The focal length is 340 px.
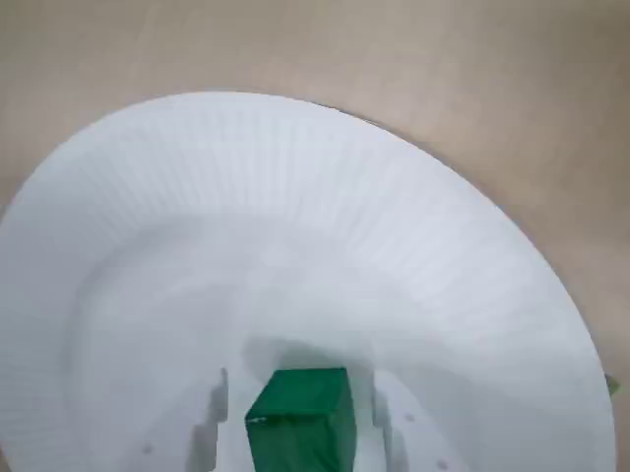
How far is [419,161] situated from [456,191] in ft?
0.034

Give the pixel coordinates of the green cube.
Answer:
(300, 424)

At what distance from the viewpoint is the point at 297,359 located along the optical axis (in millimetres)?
108

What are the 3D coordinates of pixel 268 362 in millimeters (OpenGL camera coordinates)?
(-6, -34, -111)

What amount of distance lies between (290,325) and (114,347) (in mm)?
66

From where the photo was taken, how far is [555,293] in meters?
0.074

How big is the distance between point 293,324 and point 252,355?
18mm

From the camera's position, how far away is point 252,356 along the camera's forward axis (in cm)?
11.2

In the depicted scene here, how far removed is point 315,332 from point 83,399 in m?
0.094

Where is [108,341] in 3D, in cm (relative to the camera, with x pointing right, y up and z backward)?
(-6.4, -3.0, -12.4)

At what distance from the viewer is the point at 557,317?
0.245 ft

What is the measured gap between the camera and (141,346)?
12.1 cm

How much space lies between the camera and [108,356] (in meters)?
0.125

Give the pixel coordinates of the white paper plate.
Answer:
(296,197)

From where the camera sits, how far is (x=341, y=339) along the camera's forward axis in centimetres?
10.3

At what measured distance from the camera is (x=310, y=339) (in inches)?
4.18
